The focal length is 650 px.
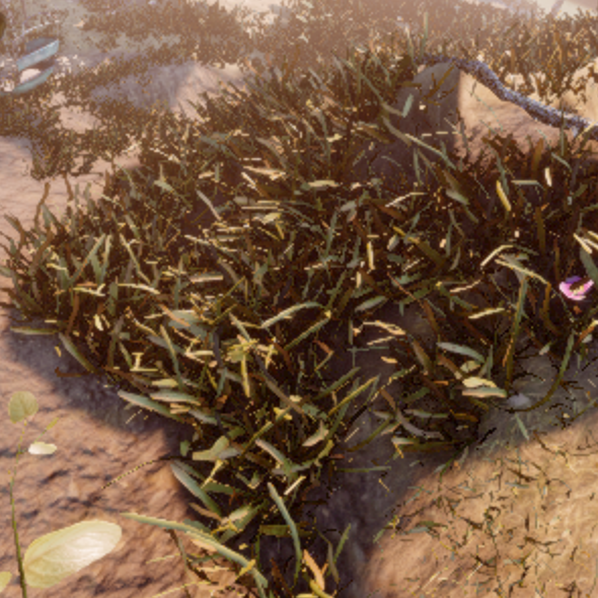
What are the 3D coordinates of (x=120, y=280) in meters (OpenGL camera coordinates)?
(-2.29, 0.33, -9.02)

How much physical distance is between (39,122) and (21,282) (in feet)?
16.0

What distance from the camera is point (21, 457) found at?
734 centimetres

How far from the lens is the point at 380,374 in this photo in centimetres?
674

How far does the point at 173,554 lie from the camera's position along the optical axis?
6.75 meters

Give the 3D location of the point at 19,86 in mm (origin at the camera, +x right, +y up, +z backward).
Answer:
(-5215, 4095, -12442)

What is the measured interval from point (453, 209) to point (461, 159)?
0.63m

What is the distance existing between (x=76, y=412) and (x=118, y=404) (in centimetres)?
46

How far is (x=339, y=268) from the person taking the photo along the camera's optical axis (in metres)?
7.30

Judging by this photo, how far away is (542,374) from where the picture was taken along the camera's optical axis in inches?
245

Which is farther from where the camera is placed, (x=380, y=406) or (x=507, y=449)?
(x=380, y=406)

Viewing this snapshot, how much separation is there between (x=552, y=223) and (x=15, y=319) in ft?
21.3

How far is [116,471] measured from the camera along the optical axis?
751 cm

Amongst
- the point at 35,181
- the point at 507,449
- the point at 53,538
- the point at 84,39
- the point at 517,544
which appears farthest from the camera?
the point at 84,39

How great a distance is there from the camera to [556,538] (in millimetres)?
5475

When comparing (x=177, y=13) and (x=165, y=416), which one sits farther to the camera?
(x=177, y=13)

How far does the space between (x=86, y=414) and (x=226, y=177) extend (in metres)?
3.98

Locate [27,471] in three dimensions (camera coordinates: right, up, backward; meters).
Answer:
(-2.62, -1.60, -7.26)

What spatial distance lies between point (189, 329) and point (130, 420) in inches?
54.4

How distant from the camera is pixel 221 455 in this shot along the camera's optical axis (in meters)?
6.62

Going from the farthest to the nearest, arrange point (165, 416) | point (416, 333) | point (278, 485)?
1. point (165, 416)
2. point (416, 333)
3. point (278, 485)

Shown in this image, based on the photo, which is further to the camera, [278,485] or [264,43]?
[264,43]

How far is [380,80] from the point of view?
7968 millimetres
